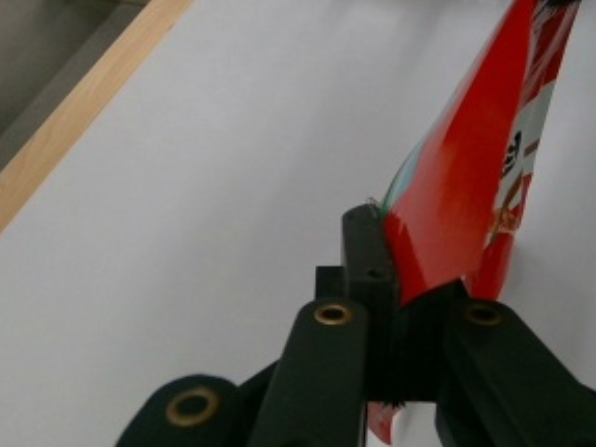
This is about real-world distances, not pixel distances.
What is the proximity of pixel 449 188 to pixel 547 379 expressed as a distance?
0.035m

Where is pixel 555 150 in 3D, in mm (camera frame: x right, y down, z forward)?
(177, -50, 294)

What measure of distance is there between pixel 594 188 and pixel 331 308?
0.274m

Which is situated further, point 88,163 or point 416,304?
point 88,163

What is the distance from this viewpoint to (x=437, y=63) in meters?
0.360

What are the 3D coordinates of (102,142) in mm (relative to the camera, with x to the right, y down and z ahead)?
(-177, -74, 423)

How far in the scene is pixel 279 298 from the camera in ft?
0.996

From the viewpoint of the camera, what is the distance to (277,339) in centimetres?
29.1

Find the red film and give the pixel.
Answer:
(459, 175)

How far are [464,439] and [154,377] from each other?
0.887 ft

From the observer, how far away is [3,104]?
1547 mm

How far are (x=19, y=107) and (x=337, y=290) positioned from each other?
5.685ft

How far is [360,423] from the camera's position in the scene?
0.054 meters

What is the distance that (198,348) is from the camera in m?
0.303

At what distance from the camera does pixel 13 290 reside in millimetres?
370

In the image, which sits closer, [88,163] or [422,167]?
[422,167]

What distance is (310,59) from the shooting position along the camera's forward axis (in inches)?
15.85
